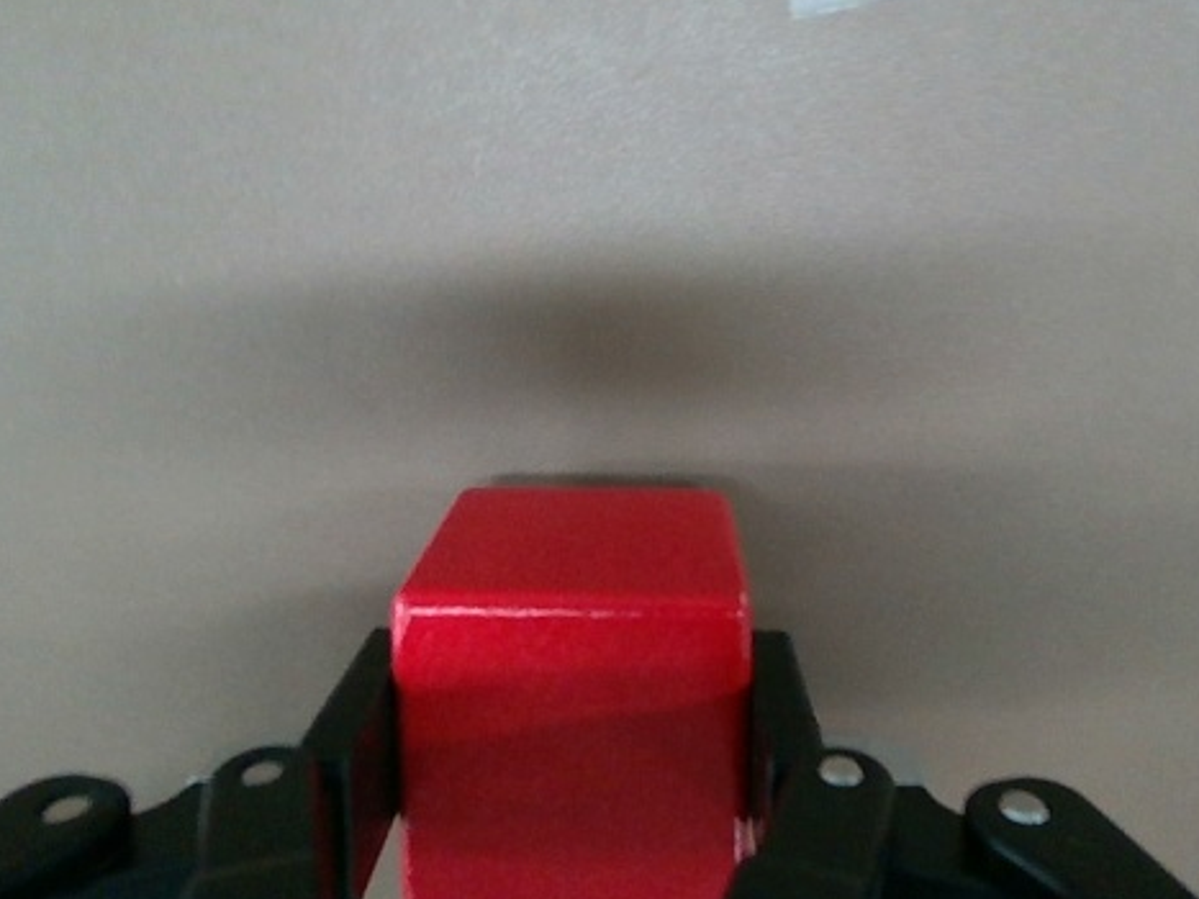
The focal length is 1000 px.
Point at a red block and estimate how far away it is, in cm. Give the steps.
Pixel: (571, 622)
Opposite edges: (401, 698), (745, 698)
Apparent size = 745 - 401 = 344 px
Real size ~ 4.7 cm
Depth = focal length * real size / apparent size = 1000 * 4.7 / 344 = 13.7 cm
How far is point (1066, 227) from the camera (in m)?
0.186
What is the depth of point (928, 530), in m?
0.193
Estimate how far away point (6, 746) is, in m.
0.198
